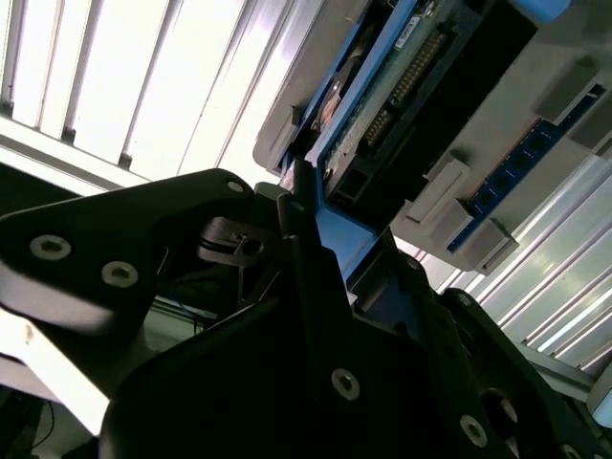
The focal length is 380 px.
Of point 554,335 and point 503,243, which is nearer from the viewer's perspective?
point 503,243

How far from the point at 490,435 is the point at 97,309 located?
0.234 ft

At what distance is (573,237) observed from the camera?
0.306 meters

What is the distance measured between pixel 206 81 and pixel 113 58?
0.190 ft

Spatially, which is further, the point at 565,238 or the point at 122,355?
the point at 565,238

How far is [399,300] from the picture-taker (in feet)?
0.341

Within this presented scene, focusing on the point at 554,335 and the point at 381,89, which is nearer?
the point at 381,89

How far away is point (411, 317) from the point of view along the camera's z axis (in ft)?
0.309

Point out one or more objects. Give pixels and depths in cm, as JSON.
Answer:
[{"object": "disk", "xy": [411, 86], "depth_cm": 9.8}]

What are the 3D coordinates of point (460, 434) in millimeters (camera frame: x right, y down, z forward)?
(26, 35, 64)

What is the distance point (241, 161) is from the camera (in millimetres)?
271

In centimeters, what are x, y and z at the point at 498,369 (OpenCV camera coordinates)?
(5.0, 3.6, 9.6)

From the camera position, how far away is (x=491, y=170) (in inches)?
10.55

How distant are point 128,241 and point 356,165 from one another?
0.208 ft

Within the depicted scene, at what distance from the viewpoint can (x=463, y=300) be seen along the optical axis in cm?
11.5

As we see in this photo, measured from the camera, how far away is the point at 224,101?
0.249 meters

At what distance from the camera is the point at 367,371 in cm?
6.8

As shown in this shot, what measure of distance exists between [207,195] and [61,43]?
207mm
